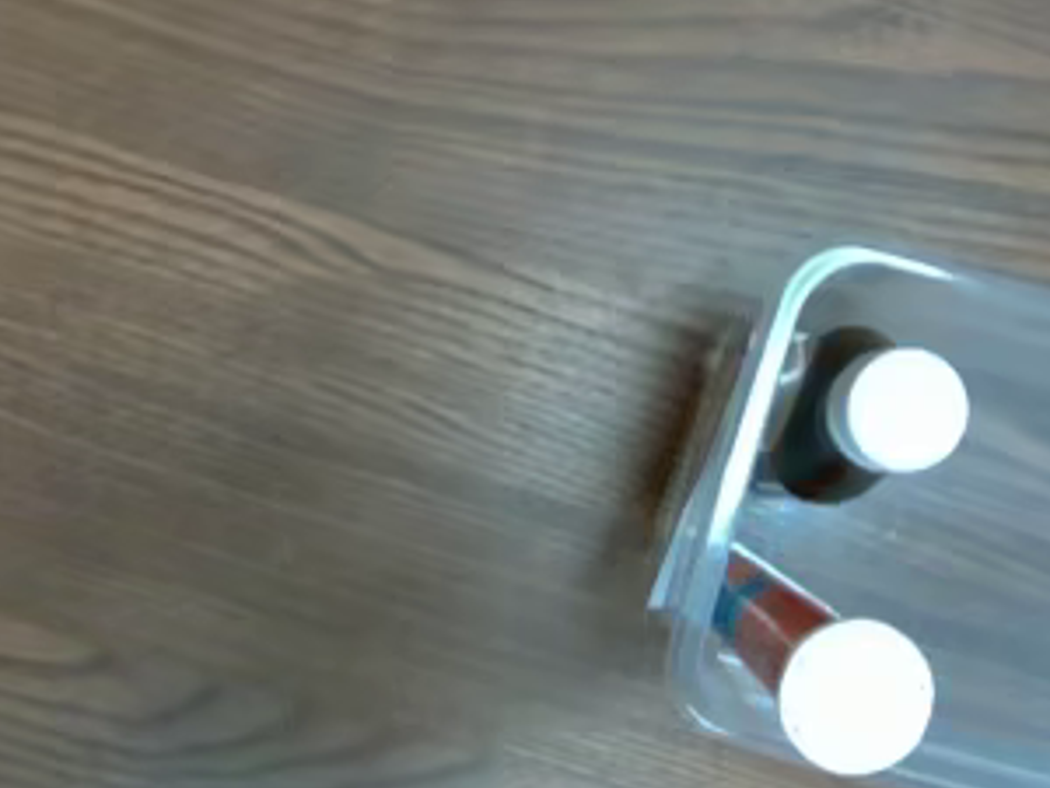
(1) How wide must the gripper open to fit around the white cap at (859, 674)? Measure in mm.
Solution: The real-world width of the white cap at (859, 674) is close to 34 millimetres.
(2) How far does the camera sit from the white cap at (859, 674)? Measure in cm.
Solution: Measured from the camera, the white cap at (859, 674) is 24.9 centimetres away.
